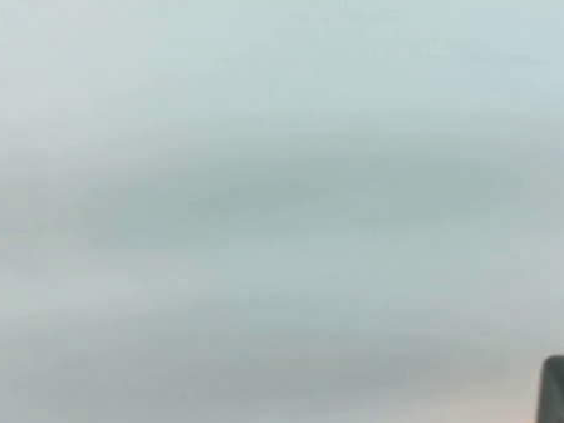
Compute the depth of pixel (122, 109) in camera coordinates. Tell me briefly. -> From where the picture was taken, pixel (122, 109) is about 37.7cm away.
At what distance from the camera does pixel (493, 280) appear? Tell me briefly. -> The distance from the camera to pixel (493, 280) is 35.8cm.
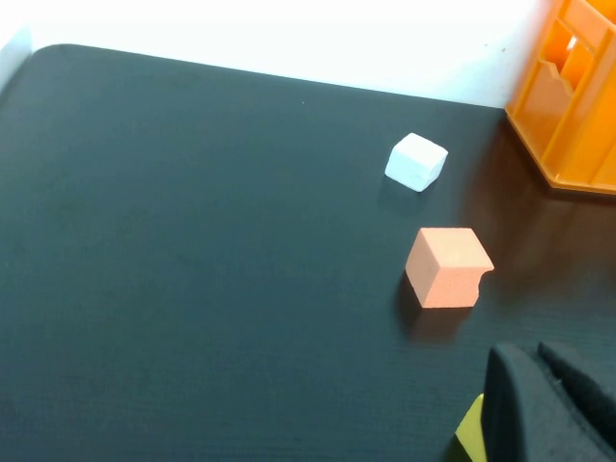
Compute the depth of pixel (39, 277) in camera coordinates. Tell me briefly. -> From where the picture was taken, pixel (39, 277) is about 34.1cm away.
At what distance from the camera does pixel (154, 73) appear? Tell me briefly. -> The distance from the camera to pixel (154, 73) is 56.1cm.
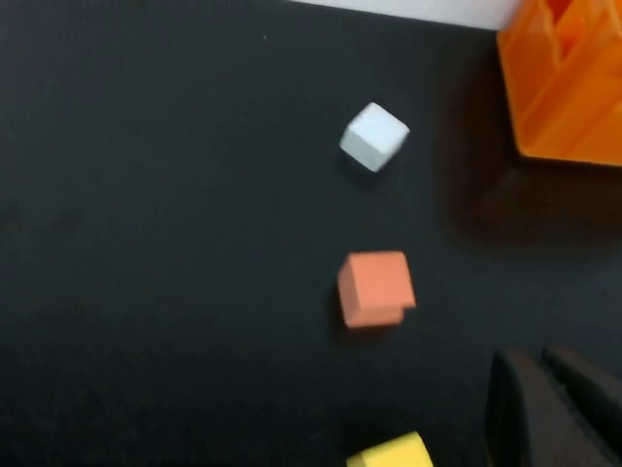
Compute the depth of pixel (120, 17) in camera coordinates. Tell me briefly. -> From where the picture was taken, pixel (120, 17) is about 50.0cm away.
At what distance from the camera does pixel (97, 45) appear? Tell me briefly. -> The distance from the camera to pixel (97, 45) is 48.2cm.
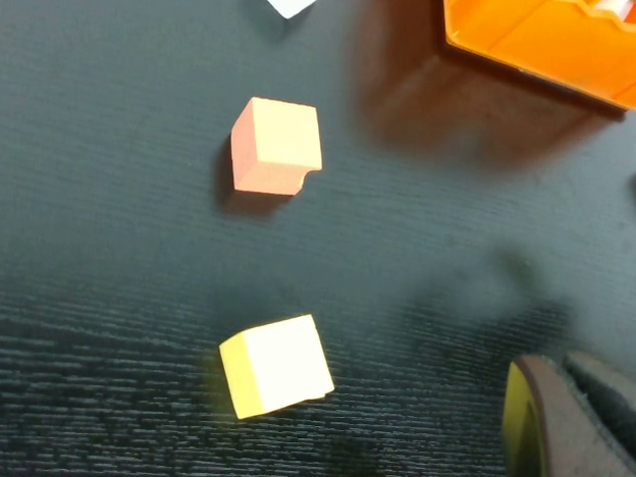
Compute the depth of pixel (446, 199) in camera coordinates. Tell me briefly. -> From where the picture was taken, pixel (446, 199) is about 41.3cm away.
At what distance from the camera does pixel (563, 164) appear? Tell me briefly. -> The distance from the camera to pixel (563, 164) is 47.9cm.
